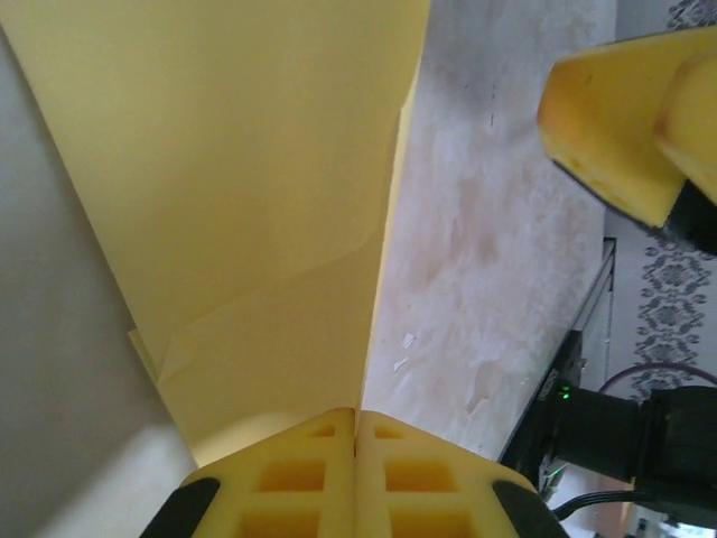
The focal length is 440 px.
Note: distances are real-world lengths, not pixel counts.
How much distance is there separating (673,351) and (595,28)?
0.447 metres

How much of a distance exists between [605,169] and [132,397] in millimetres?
135

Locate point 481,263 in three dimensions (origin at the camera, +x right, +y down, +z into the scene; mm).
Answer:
(68, -5, 232)

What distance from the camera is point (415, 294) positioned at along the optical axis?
0.181 m

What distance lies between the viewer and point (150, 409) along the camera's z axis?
96 millimetres

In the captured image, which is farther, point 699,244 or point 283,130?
point 699,244

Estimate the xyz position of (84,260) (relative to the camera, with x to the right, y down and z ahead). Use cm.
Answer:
(-5.0, -0.2, 8.2)

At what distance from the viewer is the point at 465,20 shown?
0.187m

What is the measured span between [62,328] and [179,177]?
3.8 cm

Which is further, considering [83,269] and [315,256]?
[315,256]

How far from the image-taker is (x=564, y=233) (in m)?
0.365

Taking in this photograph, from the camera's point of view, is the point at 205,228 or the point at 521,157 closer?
the point at 205,228

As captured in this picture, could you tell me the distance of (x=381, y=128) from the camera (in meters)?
0.149

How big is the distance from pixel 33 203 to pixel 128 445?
52mm

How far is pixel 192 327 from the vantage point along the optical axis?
10.1 cm

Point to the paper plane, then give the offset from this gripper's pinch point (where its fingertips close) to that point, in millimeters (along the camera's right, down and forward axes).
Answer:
[248, 202], offset (-26, -52, 15)

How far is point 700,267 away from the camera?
53.5 centimetres

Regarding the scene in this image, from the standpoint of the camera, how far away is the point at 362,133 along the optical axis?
14.1 centimetres
